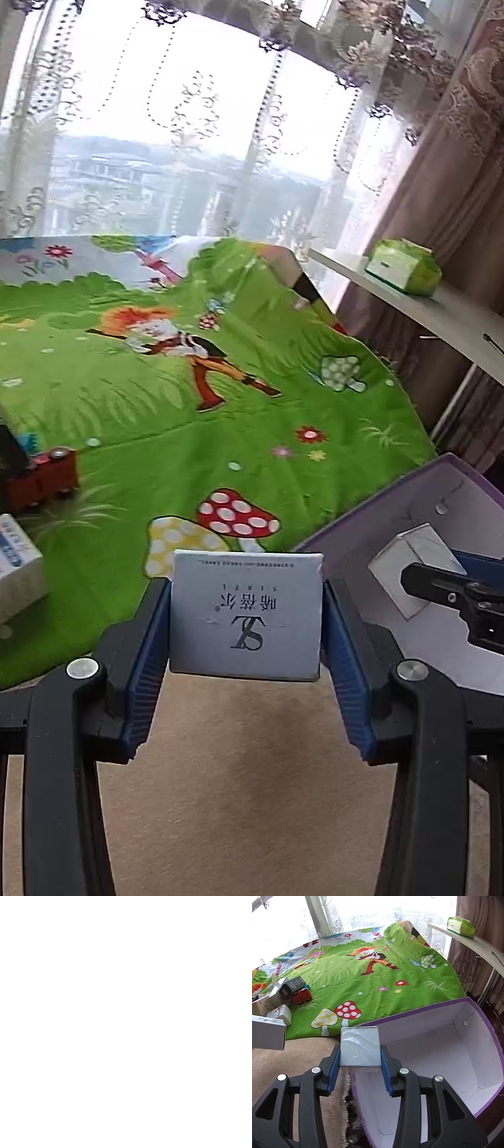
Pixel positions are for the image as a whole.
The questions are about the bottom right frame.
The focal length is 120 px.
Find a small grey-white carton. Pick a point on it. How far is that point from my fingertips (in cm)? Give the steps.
Where the fingertips would meet: at (361, 1049), depth ~ 12.9 cm
Small grey-white carton: at (360, 1047), depth ~ 11.3 cm
Ahead = object depth - fingertip depth = 11.3 - 12.9 = -1.6 cm
Right of the fingertips ~ -0.1 cm
Down from the fingertips ~ -0.7 cm
Straight-line distance = sqrt(ahead**2 + right**2 + down**2) = sqrt((-1.6)**2 + (-0.1)**2 + (-0.7)**2) = 1.7 cm
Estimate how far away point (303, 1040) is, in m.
0.217
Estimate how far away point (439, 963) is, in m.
0.276
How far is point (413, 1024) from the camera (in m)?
0.247
